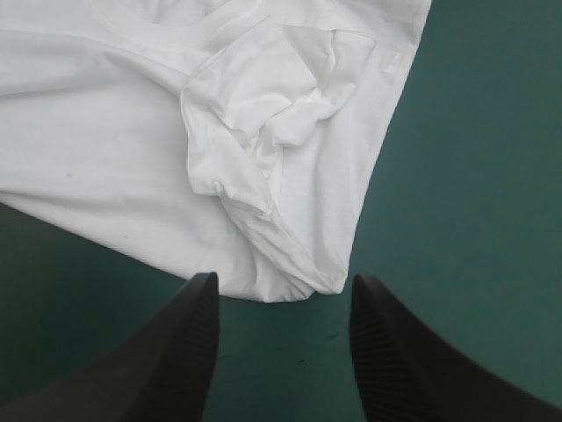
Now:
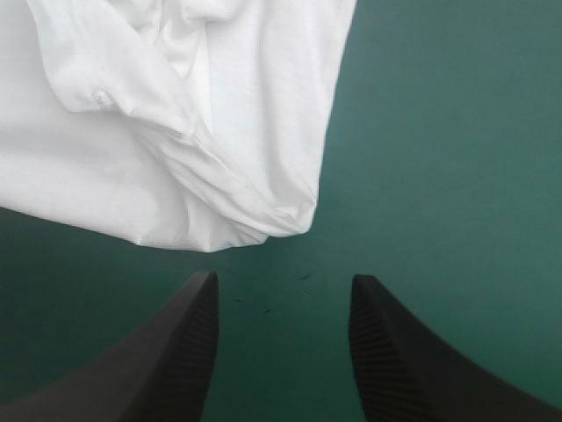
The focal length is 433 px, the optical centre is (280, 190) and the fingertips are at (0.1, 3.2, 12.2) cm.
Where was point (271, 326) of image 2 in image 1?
[304, 373]
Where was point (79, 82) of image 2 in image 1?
[205, 175]
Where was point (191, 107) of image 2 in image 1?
[270, 197]
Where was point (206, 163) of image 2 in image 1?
[276, 234]
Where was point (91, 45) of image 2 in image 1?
[215, 154]
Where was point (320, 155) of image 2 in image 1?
[352, 242]
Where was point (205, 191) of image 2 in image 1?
[273, 252]
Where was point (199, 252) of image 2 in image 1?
[259, 302]
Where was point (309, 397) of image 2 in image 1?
out of view
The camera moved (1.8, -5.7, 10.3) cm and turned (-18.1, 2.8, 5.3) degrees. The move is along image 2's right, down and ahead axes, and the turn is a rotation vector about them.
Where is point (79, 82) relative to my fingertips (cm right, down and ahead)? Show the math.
In image 1: (205, 175)
Lens distortion: small
With the camera's turn undone = (205, 175) rotated by (18.1, -2.8, -5.3) degrees = (170, 40)
Shift in x = 170 − 79 = 91 px
Pixels from centre = 170 − 280 = -110 px
Depth = (focal length × move right − pixels from centre × move ahead) / shift = (433 × 1.8 − (-110) × 10.3) / 91 = (779.4 − (-1133)) / 91 = 1912.4 / 91 = 21.0 cm
Right of the camera ≈ -9.6 cm
Down from the camera ≈ -5.2 cm
Offset = (right, down, depth) − fingertips = (-9.6, -5.2, 21.0) − (0.1, 3.2, 12.2) = (-9.7, -8.4, 8.8) cm
Between the fingers? no
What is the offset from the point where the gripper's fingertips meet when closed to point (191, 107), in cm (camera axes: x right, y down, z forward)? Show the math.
In image 1: (270, 197)
Lens distortion: small
With the camera's turn undone = (270, 197) rotated by (18.1, -2.8, -5.3) degrees = (242, 58)
Shift in x = 242 − 191 = 51 px
Pixels from centre = 242 − 280 = -38 px
Depth = (focal length × move right − pixels from centre × move ahead) / shift = (433 × 1.8 − (-38) × 10.3) / 51 = (779.4 − (-391.4)) / 51 = 1170.8 / 51 = 23.0 cm
Right of the camera = (x − centre x) × depth / focal length = (191 − 280) × 23.0 / 433 = -4.7 cm
Down from the camera = (y − centre y) × depth / focal length = (107 − 190) × 23.0 / 433 = -4.4 cm
Offset = (right, down, depth) − fingertips = (-4.7, -4.4, 23.0) − (0.1, 3.2, 12.2) = (-4.8, -7.6, 10.8) cm
Between the fingers? no
